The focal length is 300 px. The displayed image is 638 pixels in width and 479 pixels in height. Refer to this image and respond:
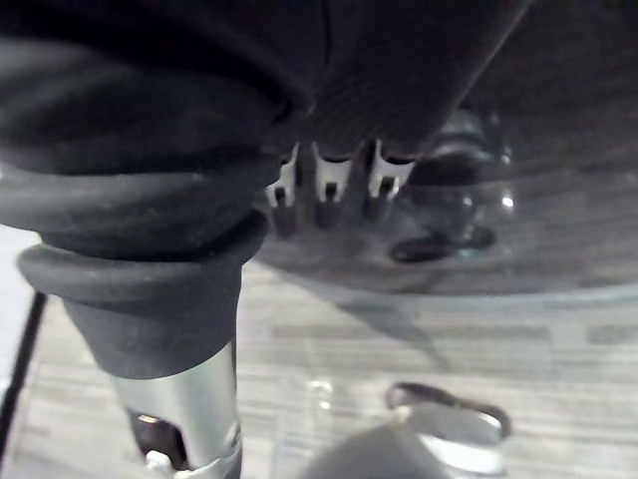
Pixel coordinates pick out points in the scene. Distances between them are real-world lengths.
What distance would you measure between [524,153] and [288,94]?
190 millimetres

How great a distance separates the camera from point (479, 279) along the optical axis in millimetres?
206

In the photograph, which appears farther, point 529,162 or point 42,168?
point 529,162

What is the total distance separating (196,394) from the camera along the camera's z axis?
74 mm

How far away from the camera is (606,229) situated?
0.18 m

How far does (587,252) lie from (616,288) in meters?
0.03

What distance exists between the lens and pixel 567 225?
188 mm

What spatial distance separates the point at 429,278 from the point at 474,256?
0.108 feet

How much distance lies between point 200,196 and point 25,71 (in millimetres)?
25

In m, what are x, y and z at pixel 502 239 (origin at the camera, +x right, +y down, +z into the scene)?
(0.126, -0.008, 0.199)

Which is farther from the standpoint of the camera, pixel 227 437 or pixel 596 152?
pixel 596 152

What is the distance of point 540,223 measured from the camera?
0.19m

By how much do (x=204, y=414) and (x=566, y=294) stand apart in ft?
0.72

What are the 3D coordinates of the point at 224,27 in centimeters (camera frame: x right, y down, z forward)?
(-1.1, -3.0, 4.0)

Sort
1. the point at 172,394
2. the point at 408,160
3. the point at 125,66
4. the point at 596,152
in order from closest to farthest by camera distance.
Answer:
the point at 125,66 → the point at 172,394 → the point at 408,160 → the point at 596,152

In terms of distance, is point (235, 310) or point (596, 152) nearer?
point (235, 310)

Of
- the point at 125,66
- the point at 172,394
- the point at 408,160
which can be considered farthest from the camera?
the point at 408,160

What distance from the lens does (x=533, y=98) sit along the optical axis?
0.573 ft

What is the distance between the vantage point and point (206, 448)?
0.281 feet

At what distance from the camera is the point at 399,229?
213mm

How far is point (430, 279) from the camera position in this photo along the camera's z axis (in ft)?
0.72

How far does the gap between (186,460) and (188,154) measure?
84mm

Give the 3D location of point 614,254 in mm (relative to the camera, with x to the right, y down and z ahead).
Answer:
(185, 2, 182)
